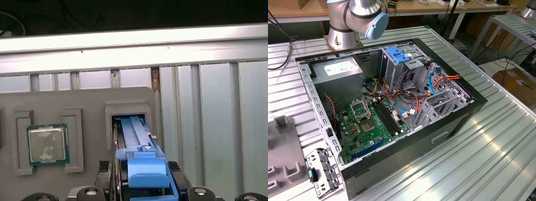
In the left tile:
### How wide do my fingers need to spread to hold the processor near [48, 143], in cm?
~3.6 centimetres

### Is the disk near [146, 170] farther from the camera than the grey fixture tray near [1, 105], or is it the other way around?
the grey fixture tray

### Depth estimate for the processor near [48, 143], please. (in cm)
~25.0 centimetres

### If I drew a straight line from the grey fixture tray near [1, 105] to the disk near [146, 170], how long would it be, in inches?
~7.5 inches

